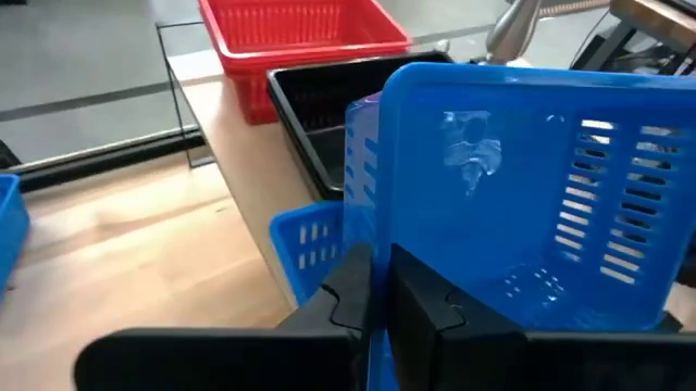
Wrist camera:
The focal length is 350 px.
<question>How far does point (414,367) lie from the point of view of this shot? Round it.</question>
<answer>Point (414,367) has a depth from the camera of 7 cm.</answer>
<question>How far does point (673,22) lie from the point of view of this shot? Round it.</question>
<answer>Point (673,22) has a depth from the camera of 125 cm.</answer>
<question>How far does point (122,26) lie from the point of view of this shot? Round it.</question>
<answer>Point (122,26) has a depth from the camera of 210 cm.</answer>
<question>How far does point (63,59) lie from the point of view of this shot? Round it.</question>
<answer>Point (63,59) has a depth from the camera of 183 cm.</answer>
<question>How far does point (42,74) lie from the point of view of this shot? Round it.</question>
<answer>Point (42,74) has a depth from the camera of 174 cm.</answer>
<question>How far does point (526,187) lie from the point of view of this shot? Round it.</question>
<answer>Point (526,187) has a depth from the camera of 19 cm.</answer>
